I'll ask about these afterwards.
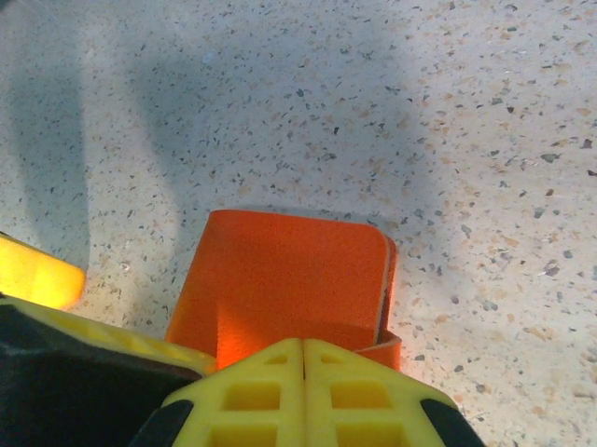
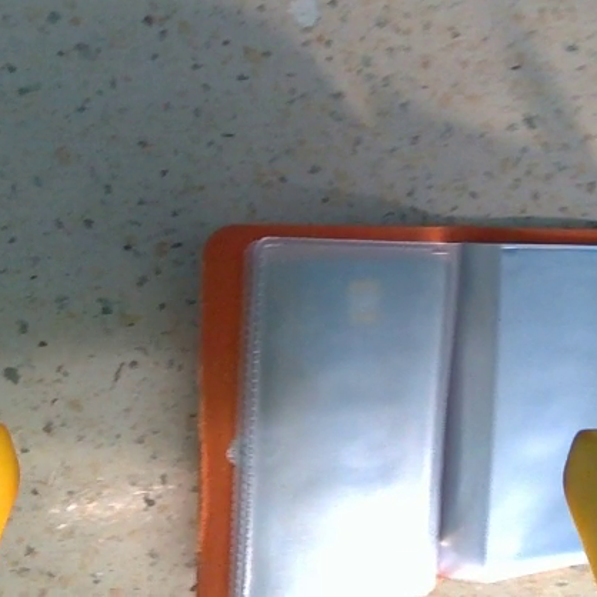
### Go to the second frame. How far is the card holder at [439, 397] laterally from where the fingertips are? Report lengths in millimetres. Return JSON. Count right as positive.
{"right_mm": 39}

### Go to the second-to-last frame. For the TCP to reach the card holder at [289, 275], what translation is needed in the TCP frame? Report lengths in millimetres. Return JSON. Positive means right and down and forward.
{"right_mm": -5, "down_mm": -11, "forward_mm": 23}

